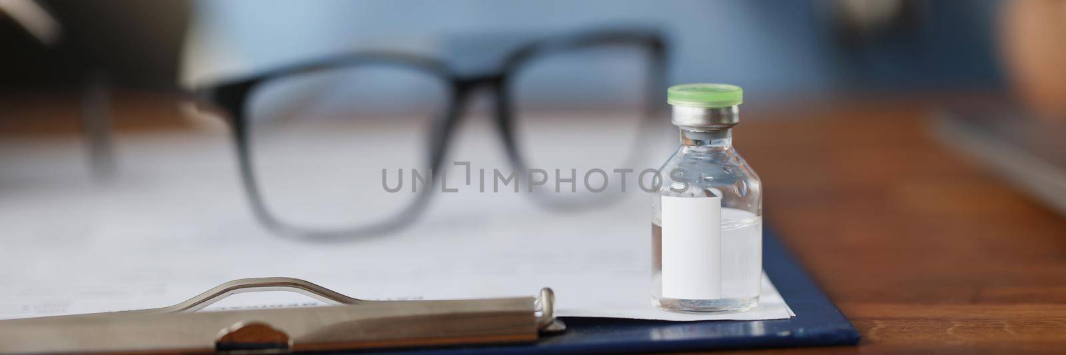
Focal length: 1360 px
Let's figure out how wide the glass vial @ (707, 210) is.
2.7 cm

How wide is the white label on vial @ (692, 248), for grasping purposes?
1.5 cm

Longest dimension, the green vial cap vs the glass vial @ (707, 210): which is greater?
the glass vial

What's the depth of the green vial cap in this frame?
32.9 cm

